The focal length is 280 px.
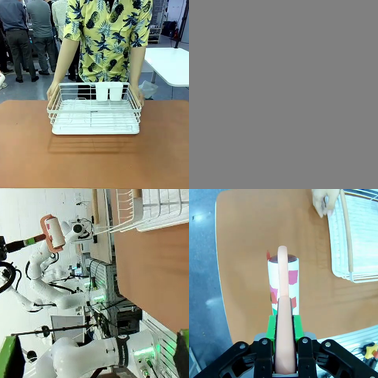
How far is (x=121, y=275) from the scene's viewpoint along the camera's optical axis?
4.157 ft

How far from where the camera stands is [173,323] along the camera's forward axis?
0.70 meters

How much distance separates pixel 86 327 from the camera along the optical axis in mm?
2968

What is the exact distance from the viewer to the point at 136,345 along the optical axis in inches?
41.19

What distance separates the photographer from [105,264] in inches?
87.78

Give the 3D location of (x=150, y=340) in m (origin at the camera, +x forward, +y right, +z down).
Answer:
(1.051, 0.216, 0.222)

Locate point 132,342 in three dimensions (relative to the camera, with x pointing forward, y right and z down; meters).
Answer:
(1.055, 0.145, 0.226)

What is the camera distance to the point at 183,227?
58.4 centimetres

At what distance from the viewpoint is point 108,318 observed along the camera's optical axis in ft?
7.24

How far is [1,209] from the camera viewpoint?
4.04 m

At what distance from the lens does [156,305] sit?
81.8cm

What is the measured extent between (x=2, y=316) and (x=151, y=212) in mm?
4128

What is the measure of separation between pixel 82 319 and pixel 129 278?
2252 mm

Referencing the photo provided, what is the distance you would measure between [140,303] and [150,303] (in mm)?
128

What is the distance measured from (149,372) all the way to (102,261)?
155.4 cm

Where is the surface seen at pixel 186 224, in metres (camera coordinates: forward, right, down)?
(0.564, 0.195, -0.126)

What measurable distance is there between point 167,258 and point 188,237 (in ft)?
0.45
